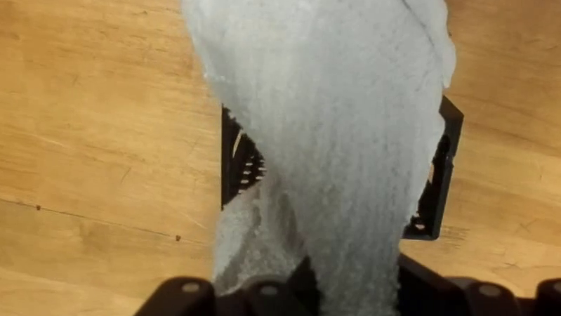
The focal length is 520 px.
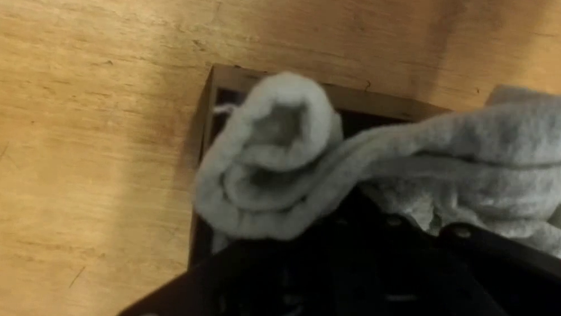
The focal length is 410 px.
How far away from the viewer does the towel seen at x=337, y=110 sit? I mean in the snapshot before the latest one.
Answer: About 13.6 cm
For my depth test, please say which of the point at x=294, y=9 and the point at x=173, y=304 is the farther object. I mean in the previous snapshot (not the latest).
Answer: The point at x=294, y=9
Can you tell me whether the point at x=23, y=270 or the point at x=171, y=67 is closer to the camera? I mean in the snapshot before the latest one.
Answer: The point at x=171, y=67
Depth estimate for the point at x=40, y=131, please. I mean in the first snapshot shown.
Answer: About 44.5 cm
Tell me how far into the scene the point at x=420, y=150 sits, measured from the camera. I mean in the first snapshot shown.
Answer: About 14.3 cm
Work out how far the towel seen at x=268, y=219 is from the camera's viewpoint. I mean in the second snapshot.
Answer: About 12.1 cm
